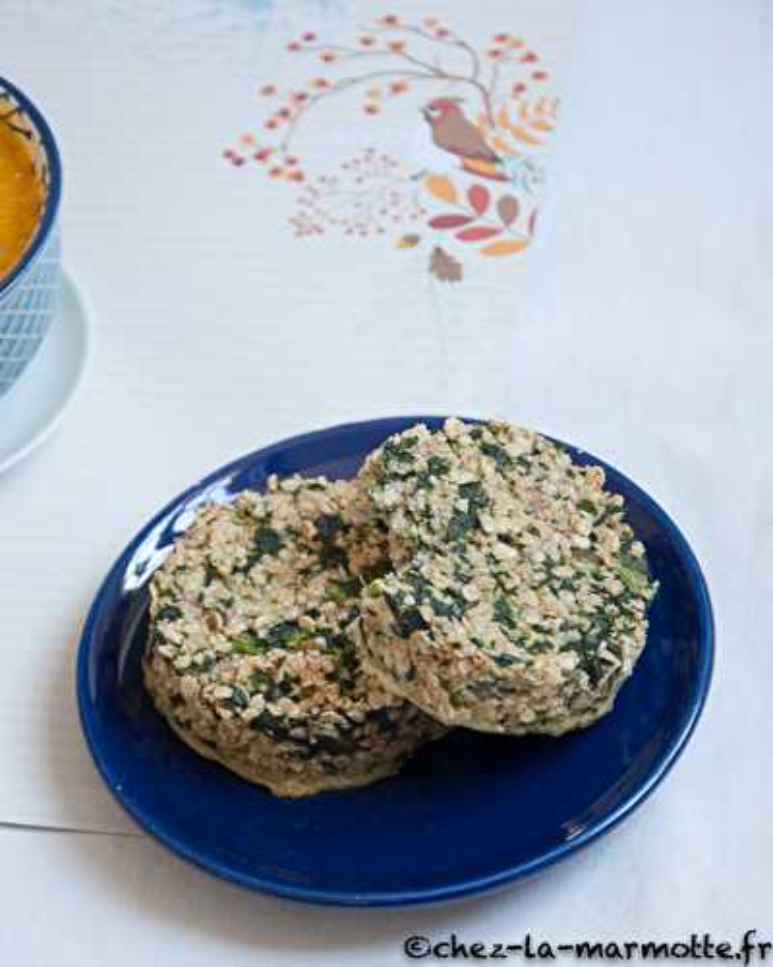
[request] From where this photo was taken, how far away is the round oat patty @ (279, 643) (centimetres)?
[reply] 73.1cm.
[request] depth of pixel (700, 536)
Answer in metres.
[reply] 0.821m from the camera.
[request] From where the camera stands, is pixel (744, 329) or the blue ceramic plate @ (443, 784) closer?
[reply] The nearer one is the blue ceramic plate @ (443, 784).
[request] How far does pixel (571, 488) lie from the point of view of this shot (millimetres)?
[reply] Approximately 755mm.
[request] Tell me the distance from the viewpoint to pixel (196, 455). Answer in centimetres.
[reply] 86.6cm or so.
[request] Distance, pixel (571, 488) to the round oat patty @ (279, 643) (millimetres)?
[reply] ~105mm
